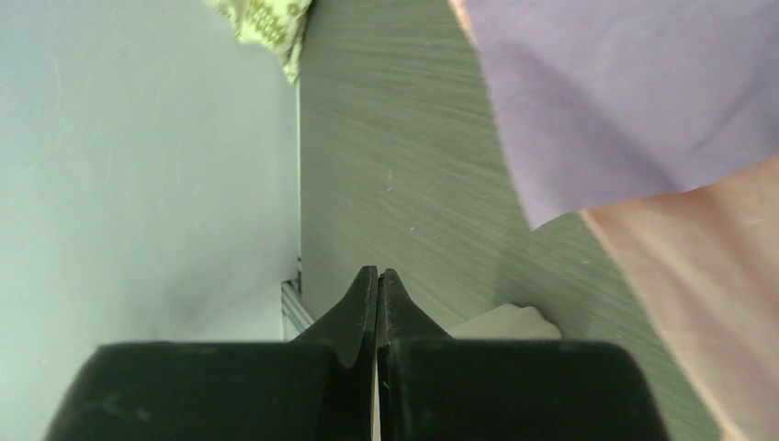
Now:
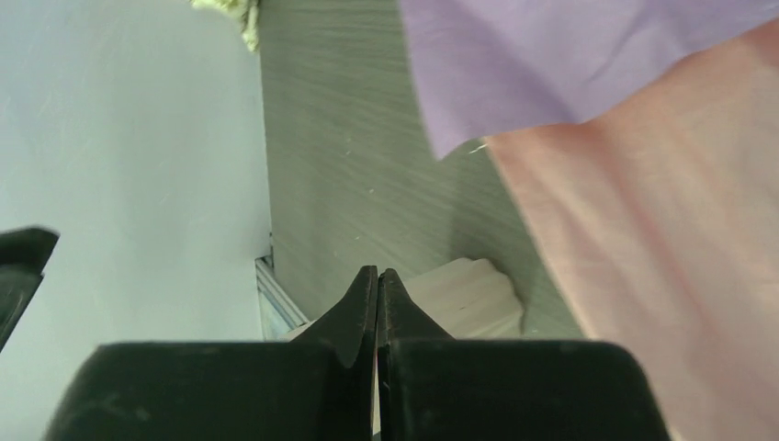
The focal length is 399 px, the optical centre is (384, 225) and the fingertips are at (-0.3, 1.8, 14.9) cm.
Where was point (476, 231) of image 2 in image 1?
[523, 279]
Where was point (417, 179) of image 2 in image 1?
[462, 222]
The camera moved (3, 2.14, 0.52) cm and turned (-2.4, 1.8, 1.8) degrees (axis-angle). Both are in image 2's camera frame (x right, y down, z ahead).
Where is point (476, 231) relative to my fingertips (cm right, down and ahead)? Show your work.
Match in image 1: (523, 279)
Lens distortion: small
Without the rotation = (523, 279) rotated by (2.4, -1.8, -1.8) degrees = (510, 257)
Shift in x = 510 - 476 = 34 px
Pixels from centre = 510 - 384 = 126 px
Depth = (focal length × move right - pixels from centre × move ahead) / shift = (399 × 3 - 126 × 0.52) / 34 = (1197 - 65.52) / 34 = 1131.48 / 34 = 33.3 cm
Right of the camera = (x - centre x) × depth / focal length = (476 - 384) × 33.3 / 399 = 7.7 cm
Down from the camera = (y - centre y) × depth / focal length = (231 - 225) × 33.3 / 399 = 0.5 cm
Offset = (right, down, depth) - fingertips = (7.7, 0.5, 33.3) - (-0.3, 1.8, 14.9) = (8.0, -1.3, 18.4) cm
Between the fingers? no
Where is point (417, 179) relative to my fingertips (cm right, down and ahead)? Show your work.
Match in image 1: (462, 222)
Lens distortion: small
Without the rotation = (462, 222) rotated by (2.4, -1.8, -1.8) degrees = (449, 203)
Shift in x = 449 - 417 = 32 px
Pixels from centre = 449 - 384 = 65 px
Depth = (focal length × move right - pixels from centre × move ahead) / shift = (399 × 3 - 65 × 0.52) / 32 = (1197 - 33.8) / 32 = 1163.2 / 32 = 36.4 cm
Right of the camera = (x - centre x) × depth / focal length = (417 - 384) × 36.4 / 399 = 3.0 cm
Down from the camera = (y - centre y) × depth / focal length = (179 - 225) × 36.4 / 399 = -4.2 cm
Offset = (right, down, depth) - fingertips = (3.0, -4.2, 36.4) - (-0.3, 1.8, 14.9) = (3.3, -6.0, 21.5) cm
Between the fingers? no
